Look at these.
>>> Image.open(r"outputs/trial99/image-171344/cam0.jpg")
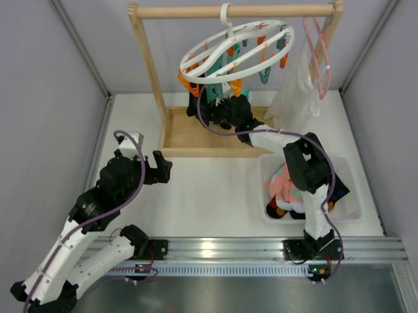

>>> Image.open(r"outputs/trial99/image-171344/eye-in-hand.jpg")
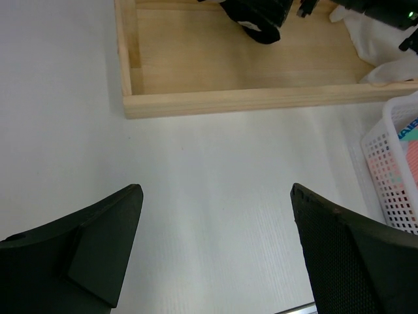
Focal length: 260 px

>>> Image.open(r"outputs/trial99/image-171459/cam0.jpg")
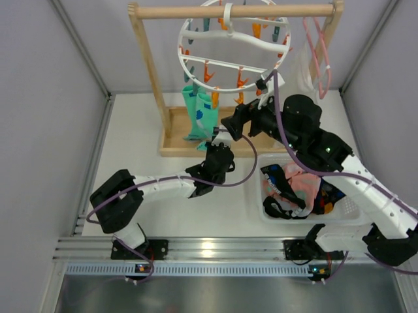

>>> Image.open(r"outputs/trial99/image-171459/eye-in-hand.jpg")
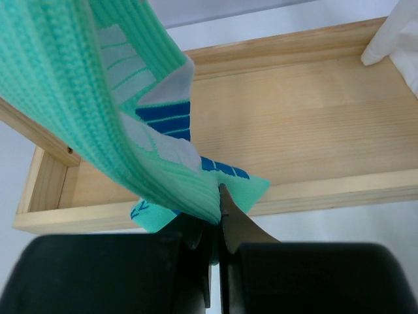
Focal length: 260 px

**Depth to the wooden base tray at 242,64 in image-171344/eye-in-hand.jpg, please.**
approx. 48.5 cm

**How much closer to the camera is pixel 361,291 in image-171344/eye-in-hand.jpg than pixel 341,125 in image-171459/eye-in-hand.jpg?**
24.8 cm

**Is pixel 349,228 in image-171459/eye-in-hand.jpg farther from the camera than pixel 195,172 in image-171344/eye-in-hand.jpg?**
no

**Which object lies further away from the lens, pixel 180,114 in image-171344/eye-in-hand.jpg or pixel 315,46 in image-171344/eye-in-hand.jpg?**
pixel 315,46 in image-171344/eye-in-hand.jpg

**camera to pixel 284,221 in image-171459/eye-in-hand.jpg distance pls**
approx. 28.3 cm

